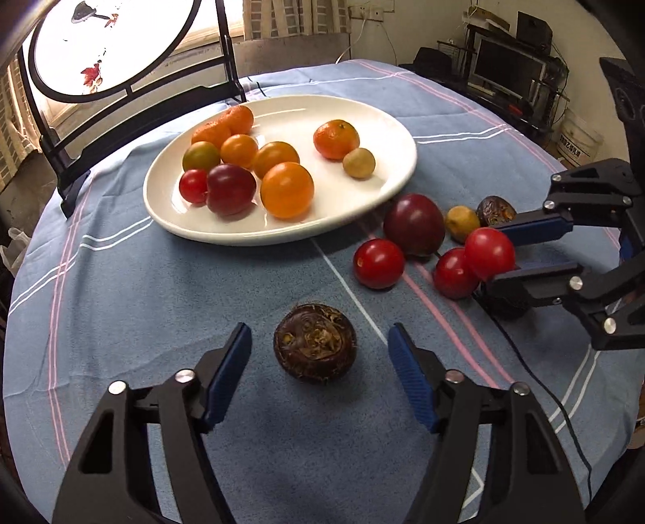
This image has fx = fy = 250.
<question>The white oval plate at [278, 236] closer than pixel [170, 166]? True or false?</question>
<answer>True.</answer>
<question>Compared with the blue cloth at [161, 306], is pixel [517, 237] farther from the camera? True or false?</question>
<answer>False.</answer>
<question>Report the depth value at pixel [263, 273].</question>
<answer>About 15.8 cm.</answer>
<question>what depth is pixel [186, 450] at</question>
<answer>About 4.2 cm.</answer>
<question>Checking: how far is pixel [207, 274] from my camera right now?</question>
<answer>About 15.8 cm.</answer>
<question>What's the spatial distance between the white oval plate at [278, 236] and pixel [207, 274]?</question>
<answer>About 6.5 cm.</answer>
